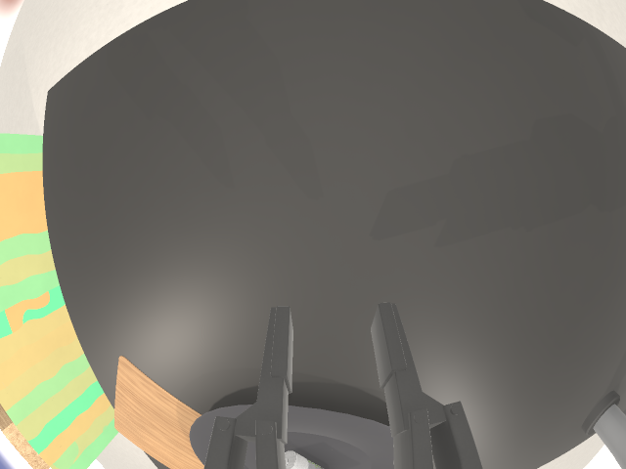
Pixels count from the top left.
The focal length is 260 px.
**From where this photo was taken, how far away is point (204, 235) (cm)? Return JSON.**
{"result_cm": 17.3}

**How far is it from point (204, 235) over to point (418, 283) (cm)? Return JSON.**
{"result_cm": 15.2}

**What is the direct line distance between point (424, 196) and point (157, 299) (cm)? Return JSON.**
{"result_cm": 22.1}

